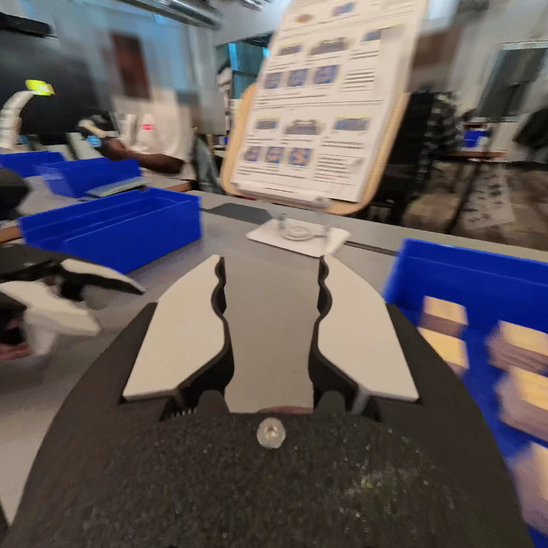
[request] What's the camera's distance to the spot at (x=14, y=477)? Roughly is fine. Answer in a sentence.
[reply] That's 0.2 metres.
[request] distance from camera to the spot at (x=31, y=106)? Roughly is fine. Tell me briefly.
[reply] 2.7 metres.
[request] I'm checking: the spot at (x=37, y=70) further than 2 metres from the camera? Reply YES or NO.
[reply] YES
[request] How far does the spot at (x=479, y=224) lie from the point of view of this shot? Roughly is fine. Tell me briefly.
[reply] Roughly 1.9 metres from the viewpoint.
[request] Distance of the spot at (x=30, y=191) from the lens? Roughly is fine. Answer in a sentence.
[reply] The depth is 0.2 metres.
